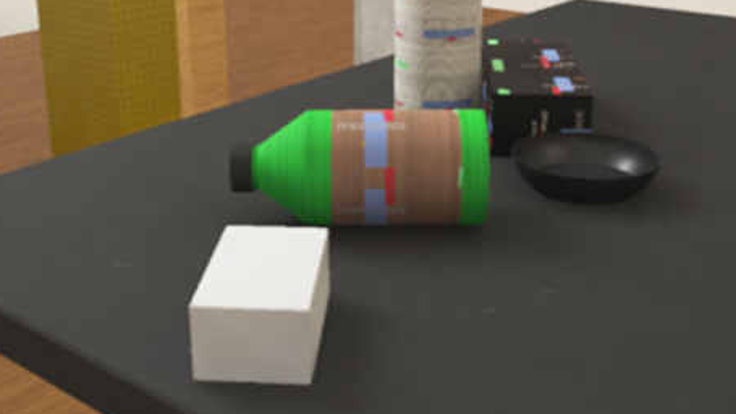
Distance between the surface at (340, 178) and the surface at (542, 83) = 8.9 inches
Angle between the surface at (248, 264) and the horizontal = 0 degrees
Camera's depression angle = 22 degrees
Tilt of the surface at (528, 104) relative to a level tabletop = 90 degrees
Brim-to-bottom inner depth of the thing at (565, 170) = 0.7 inches
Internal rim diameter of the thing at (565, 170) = 3.6 inches
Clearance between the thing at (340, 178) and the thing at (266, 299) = 2.5 inches
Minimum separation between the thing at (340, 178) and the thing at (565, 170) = 1.2 inches
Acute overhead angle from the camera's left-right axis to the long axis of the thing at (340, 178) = 1 degree
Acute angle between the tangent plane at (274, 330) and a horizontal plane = 90 degrees
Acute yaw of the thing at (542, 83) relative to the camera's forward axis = 4 degrees
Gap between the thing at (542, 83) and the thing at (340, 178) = 3.3 inches
